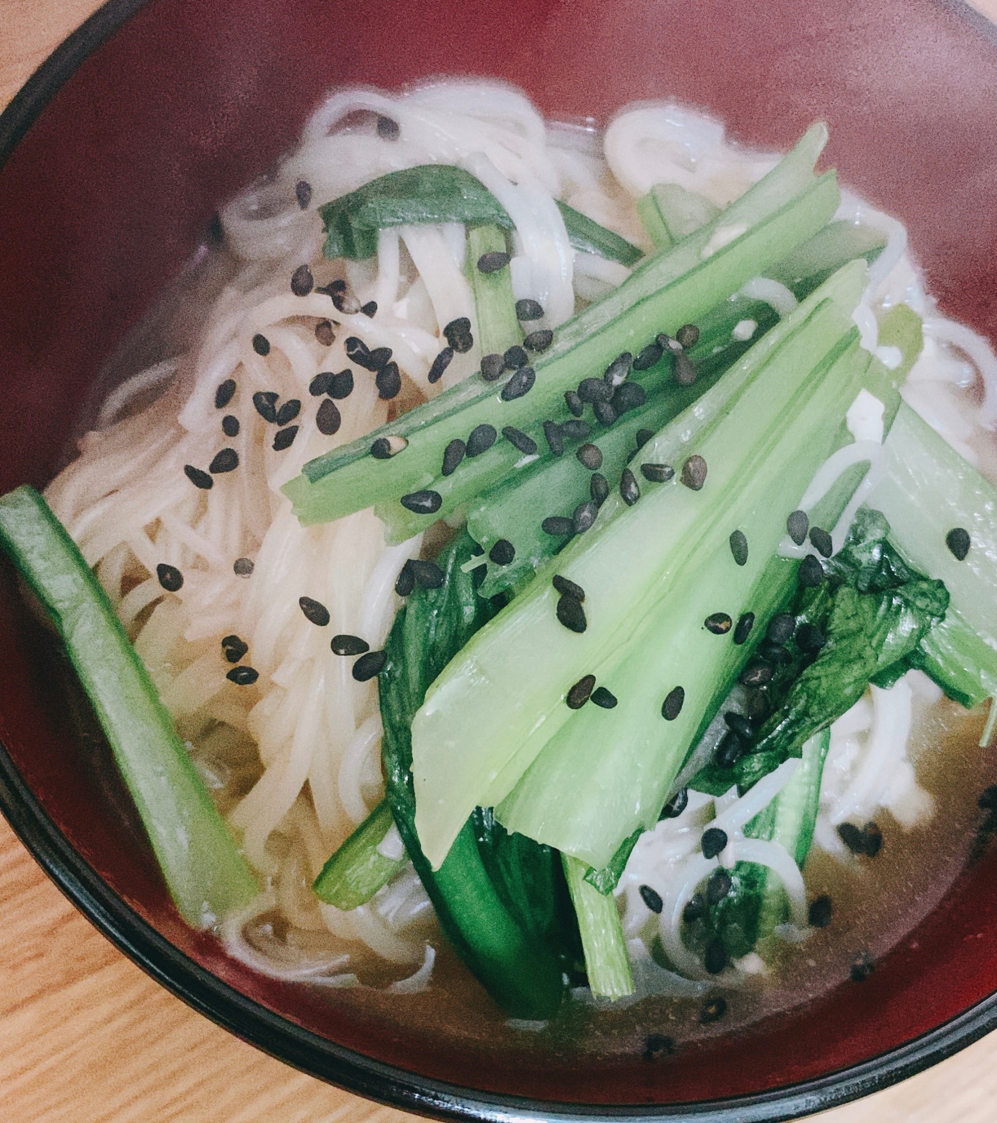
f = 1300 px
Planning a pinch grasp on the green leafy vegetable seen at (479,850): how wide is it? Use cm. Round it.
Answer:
Maybe 2 cm.
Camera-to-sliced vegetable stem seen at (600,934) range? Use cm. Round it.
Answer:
Roughly 15 cm.
